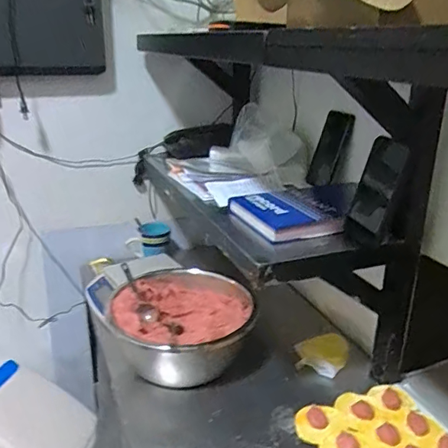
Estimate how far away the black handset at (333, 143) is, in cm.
104.6
